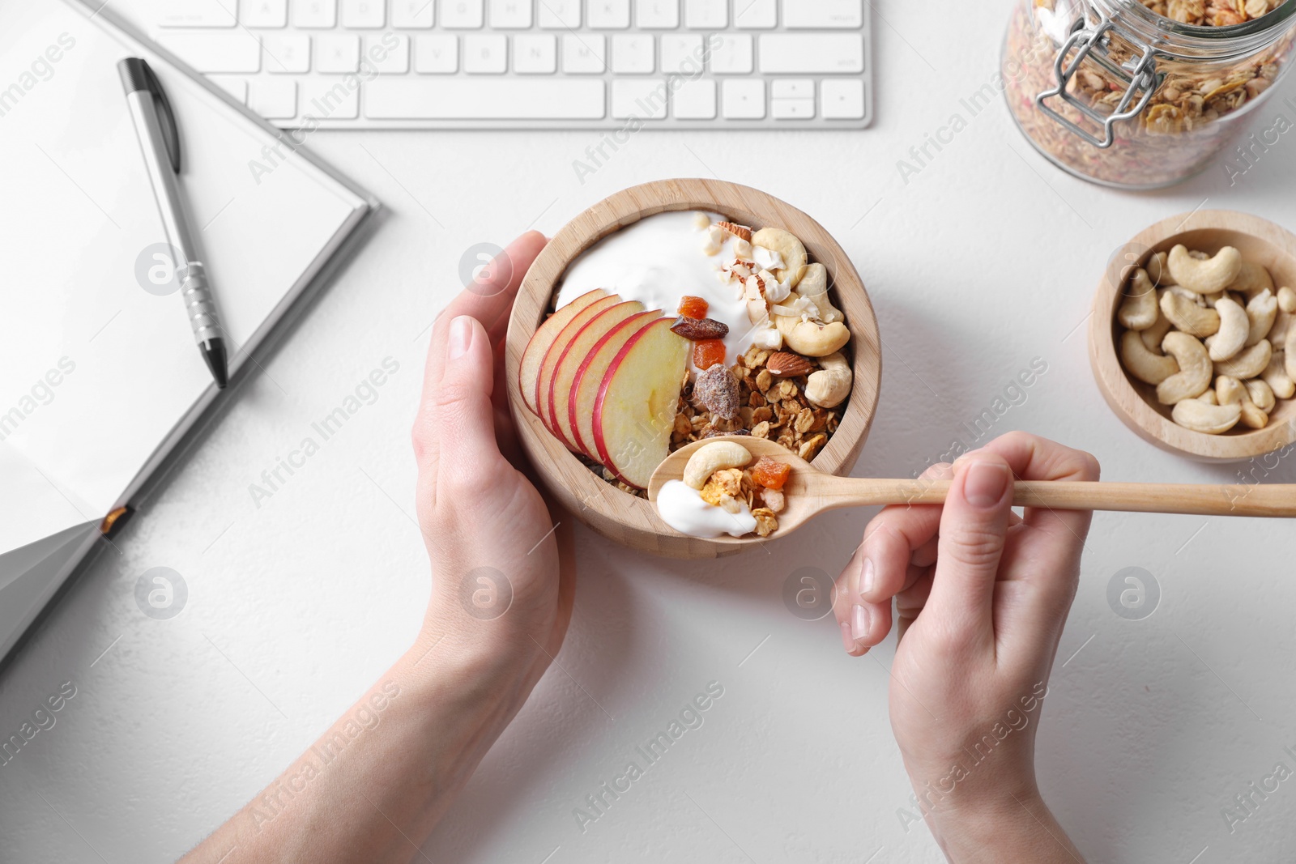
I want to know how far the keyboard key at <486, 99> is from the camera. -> In camera coordinates, the keyboard key at <486, 99> has a depth of 19 in.
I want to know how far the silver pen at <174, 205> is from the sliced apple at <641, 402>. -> The silver pen at <174, 205> and the sliced apple at <641, 402> sit about 9 in from each other.
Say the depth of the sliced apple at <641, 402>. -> The depth of the sliced apple at <641, 402> is 16 in.
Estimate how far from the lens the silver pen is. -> Relative to the camera, the silver pen sits at a depth of 19 in.
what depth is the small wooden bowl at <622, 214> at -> The depth at the small wooden bowl at <622, 214> is 17 in.
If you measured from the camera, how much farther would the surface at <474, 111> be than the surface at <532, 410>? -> From the viewpoint, the surface at <474, 111> is farther than the surface at <532, 410> by approximately 3 in.
